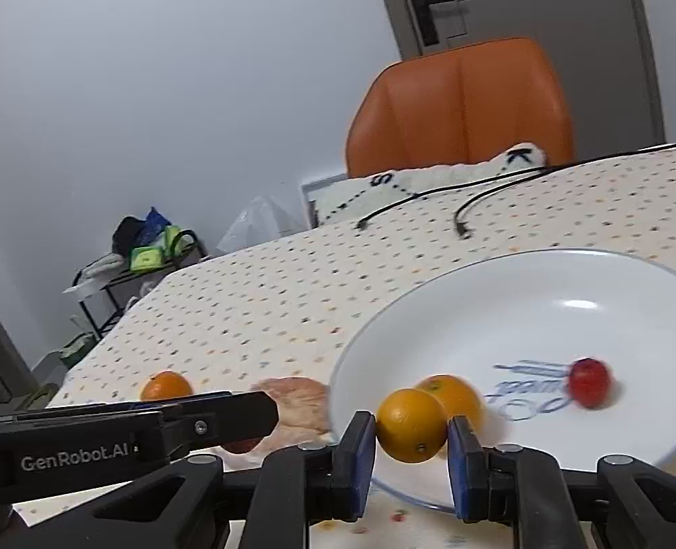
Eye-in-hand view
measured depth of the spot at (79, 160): 82 in.
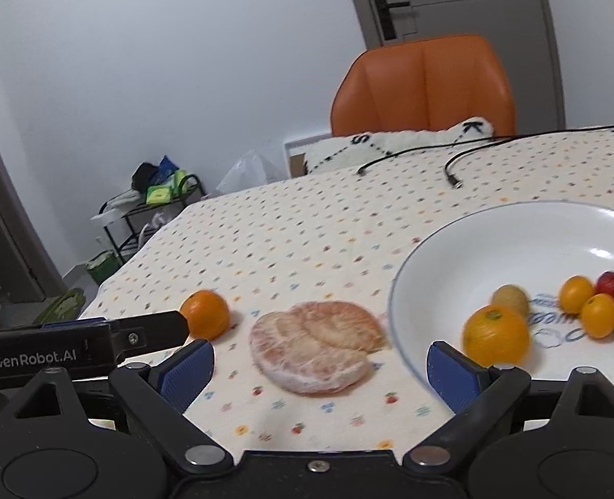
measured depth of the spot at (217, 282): 15 in.
